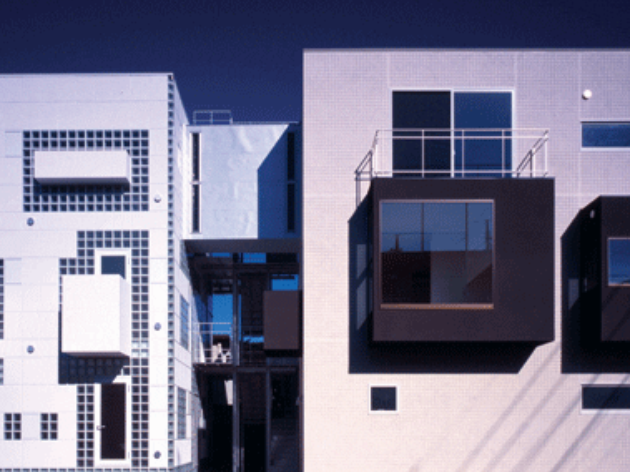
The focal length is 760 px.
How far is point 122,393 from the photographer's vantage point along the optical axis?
710 inches

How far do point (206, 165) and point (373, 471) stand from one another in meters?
8.68

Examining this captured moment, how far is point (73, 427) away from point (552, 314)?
11109 millimetres

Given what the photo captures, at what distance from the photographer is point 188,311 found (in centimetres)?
2034

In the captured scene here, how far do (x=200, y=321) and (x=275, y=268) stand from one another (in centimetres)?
265

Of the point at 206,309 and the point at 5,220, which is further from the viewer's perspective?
the point at 206,309

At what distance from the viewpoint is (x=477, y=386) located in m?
16.8

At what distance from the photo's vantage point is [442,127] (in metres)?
17.5

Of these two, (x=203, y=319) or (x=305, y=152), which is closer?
(x=305, y=152)

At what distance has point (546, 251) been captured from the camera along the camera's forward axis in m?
16.2

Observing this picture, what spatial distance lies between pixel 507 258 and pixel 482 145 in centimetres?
286

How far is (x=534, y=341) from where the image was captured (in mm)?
15973

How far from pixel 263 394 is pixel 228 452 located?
3232 mm

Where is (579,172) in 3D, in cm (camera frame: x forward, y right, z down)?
(1727, 604, -146)

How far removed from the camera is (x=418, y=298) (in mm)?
15925

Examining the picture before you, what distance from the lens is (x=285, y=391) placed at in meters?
21.6

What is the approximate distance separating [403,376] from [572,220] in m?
5.21

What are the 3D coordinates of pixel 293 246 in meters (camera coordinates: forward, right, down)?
(19.96, -0.56, 0.28)

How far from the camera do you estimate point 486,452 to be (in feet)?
54.8

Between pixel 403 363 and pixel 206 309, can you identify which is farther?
pixel 206 309

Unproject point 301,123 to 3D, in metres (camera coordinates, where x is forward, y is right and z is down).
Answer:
(18.63, -0.32, -2.75)
